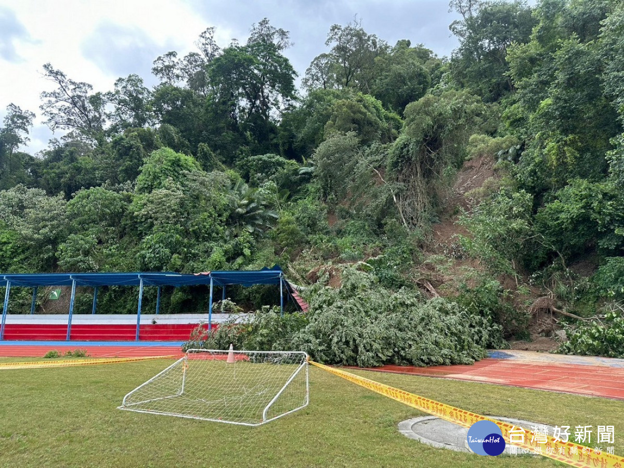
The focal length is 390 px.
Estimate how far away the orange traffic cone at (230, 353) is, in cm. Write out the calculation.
Edge pixels: (230, 343), (230, 363)
Physical span ≈ 36.1 cm
Apparent span = 363 - 343 = 20 px
Distance = focal length · physical span / apparent span = 390 · 36.1 / 20 = 704.0 cm
